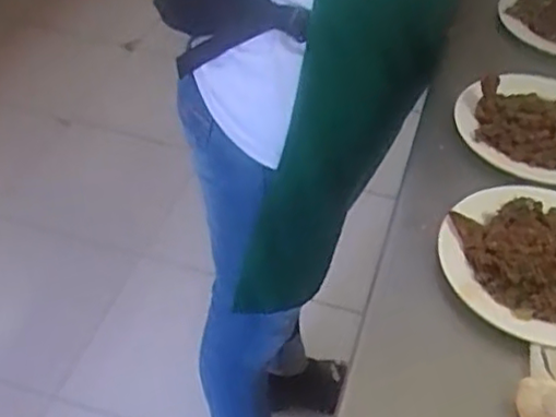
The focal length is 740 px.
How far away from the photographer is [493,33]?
76.5 cm

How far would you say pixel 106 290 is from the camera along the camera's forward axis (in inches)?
67.34

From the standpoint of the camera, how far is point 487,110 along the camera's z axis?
0.641m

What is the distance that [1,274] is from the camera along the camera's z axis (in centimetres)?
168.5

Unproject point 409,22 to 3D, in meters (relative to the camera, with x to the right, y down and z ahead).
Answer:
(0.137, -0.194, 0.762)

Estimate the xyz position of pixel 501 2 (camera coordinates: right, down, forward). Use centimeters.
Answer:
(24.7, -22.7, 80.1)

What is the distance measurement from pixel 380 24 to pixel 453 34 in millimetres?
85

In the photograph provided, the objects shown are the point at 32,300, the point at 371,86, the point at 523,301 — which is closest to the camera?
the point at 523,301

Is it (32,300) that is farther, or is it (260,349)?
(32,300)

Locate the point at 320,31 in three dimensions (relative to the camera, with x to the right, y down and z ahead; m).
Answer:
(0.043, -0.178, 0.739)

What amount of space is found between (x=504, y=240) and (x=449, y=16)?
349 millimetres

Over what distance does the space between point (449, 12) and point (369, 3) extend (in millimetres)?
107

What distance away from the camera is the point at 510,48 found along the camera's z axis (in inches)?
29.66

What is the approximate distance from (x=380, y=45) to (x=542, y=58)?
0.166 meters

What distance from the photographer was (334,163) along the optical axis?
85.2 cm

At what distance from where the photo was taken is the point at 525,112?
62.8cm

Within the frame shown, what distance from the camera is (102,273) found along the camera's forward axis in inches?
68.24

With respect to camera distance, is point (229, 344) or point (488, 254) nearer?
point (488, 254)

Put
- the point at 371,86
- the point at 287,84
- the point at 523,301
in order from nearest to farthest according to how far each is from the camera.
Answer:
the point at 523,301, the point at 287,84, the point at 371,86

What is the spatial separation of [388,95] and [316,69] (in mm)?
102

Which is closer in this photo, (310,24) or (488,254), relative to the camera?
(488,254)

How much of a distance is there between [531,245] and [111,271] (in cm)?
137.6

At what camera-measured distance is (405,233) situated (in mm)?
548
